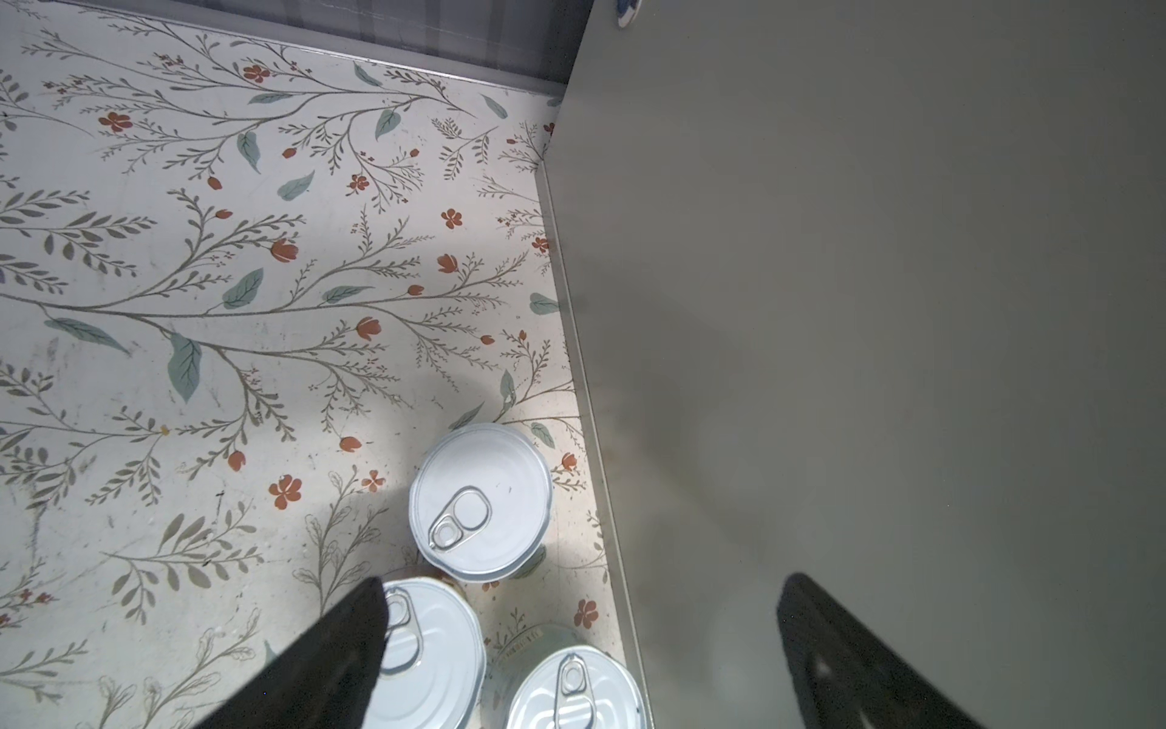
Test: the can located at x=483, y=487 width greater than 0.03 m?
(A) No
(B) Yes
B
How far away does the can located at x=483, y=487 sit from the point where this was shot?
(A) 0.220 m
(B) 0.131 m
A
